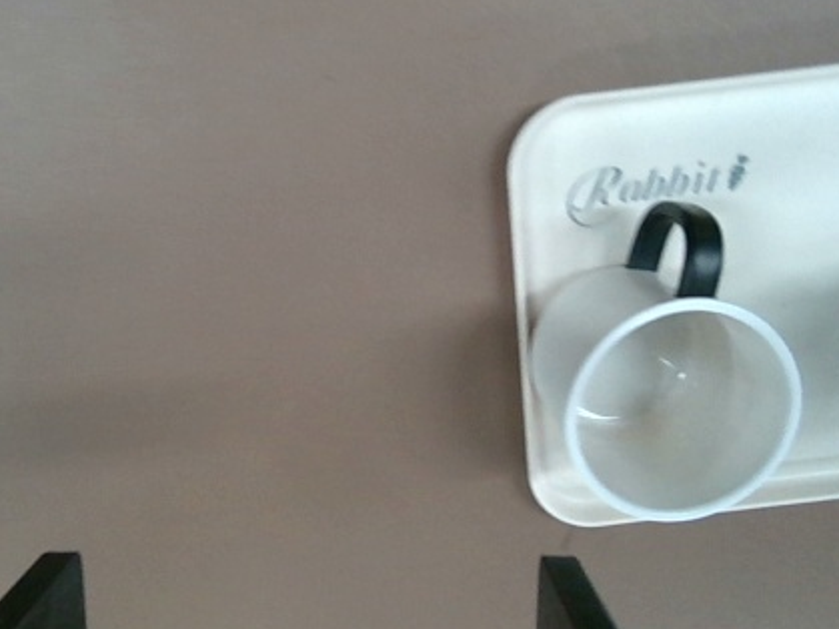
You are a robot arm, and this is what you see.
Operator: Which lateral direction should the end effector move to line up with the tray at (825,167)?
1) right
2) left
Robot: 1) right
Operator: Looking at this photo, which direction (right or left) should the gripper shift to avoid the cup at (669,391)?
1) left
2) right
Robot: 1) left
Operator: Which direction on screen, down or up, brings the cup at (669,391) to the tray at (825,167)?
1) down
2) up
Robot: 2) up
